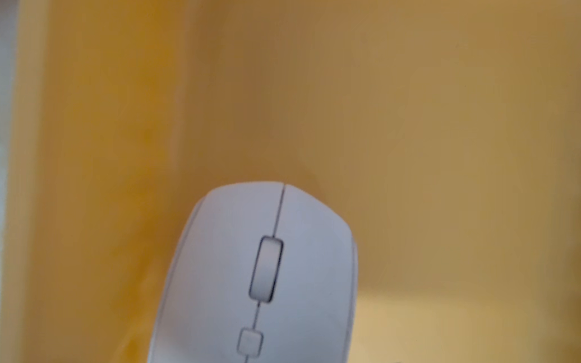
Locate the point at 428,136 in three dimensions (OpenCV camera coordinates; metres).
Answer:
(0.043, -0.014, 0.129)

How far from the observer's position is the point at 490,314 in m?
0.14

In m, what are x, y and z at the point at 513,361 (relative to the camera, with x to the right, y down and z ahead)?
(0.071, 0.055, 0.137)

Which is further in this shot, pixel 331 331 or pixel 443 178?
pixel 443 178

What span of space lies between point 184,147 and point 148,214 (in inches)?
0.95

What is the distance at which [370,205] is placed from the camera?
0.13 m

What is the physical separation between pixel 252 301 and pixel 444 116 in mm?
82

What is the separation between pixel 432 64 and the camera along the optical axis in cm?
12.8

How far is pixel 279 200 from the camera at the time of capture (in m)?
0.10

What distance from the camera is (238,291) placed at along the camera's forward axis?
0.340ft

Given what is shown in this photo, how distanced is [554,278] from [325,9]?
110mm

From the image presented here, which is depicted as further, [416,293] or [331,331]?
[416,293]

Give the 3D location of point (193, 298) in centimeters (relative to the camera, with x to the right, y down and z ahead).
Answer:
(-2.7, 3.0, 10.3)

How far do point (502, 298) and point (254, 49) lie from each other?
111 millimetres

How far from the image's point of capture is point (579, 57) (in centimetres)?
13.2

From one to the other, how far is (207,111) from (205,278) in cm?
5.1

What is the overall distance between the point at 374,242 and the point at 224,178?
5.3 centimetres

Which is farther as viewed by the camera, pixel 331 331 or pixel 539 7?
pixel 539 7

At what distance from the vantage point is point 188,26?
0.12 meters

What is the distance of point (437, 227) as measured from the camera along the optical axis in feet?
0.43

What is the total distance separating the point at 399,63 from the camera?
12.7 cm
